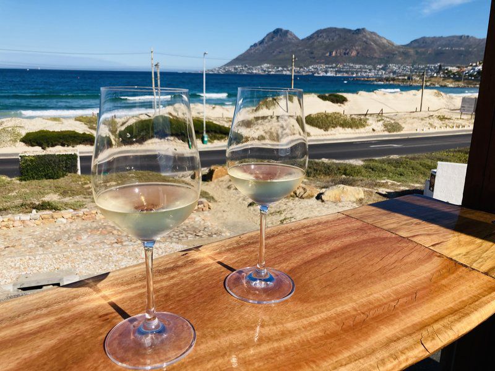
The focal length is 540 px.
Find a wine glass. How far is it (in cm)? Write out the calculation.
Position in the image: (266, 175)
Edge pixels: (258, 303), (270, 88)
Size in pixels = √((270 − 258)² + (303 − 88)²) = 215 px
Physical size ≈ 22.0 cm
Depth = focal length × physical size ÷ size in pixels = 540 × 22.0 ÷ 215 = 55.3 cm
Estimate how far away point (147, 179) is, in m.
0.52
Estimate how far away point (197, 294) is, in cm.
54.3
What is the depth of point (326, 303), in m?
0.54
